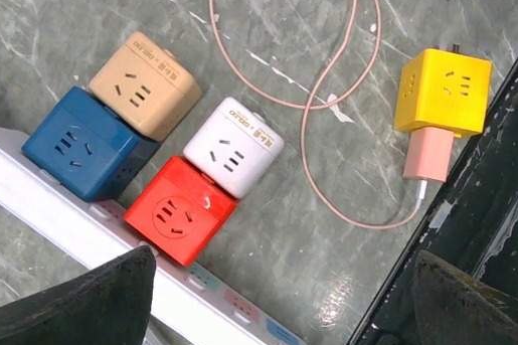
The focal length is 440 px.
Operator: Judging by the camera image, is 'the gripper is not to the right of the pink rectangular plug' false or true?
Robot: true
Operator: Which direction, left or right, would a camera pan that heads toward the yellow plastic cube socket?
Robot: right
